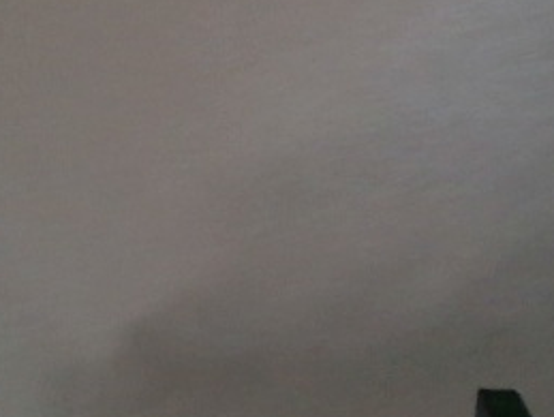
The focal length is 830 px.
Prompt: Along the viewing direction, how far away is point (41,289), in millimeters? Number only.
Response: 224

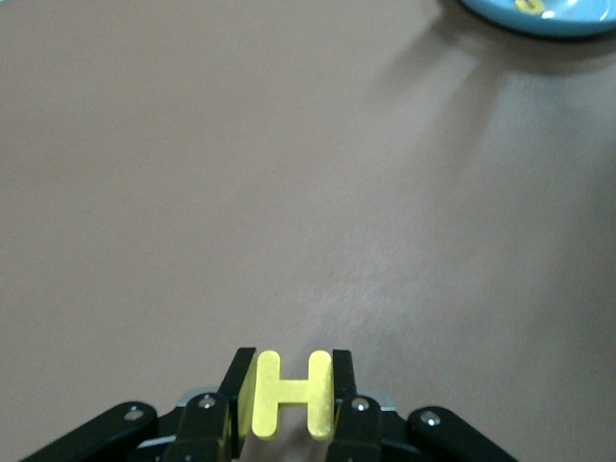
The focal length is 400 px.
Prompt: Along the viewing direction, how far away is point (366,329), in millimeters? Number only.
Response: 211

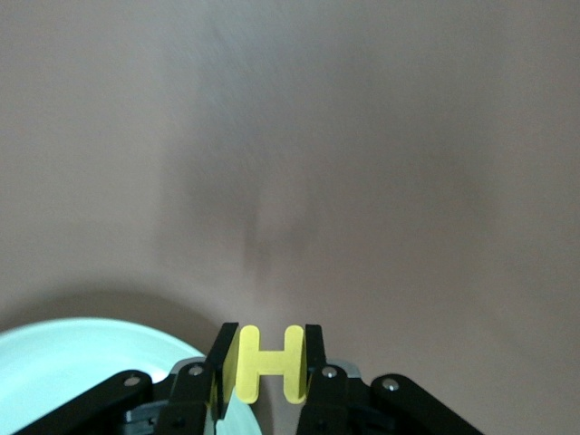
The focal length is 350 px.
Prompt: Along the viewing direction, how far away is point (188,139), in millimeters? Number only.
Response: 214

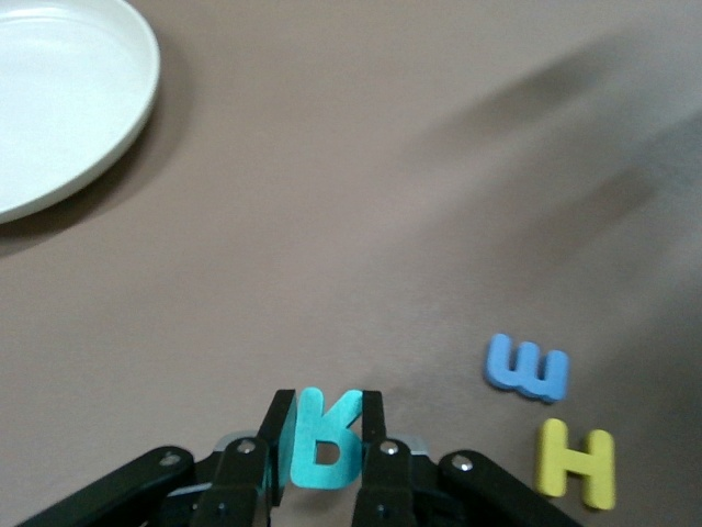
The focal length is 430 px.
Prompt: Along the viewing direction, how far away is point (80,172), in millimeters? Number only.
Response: 217

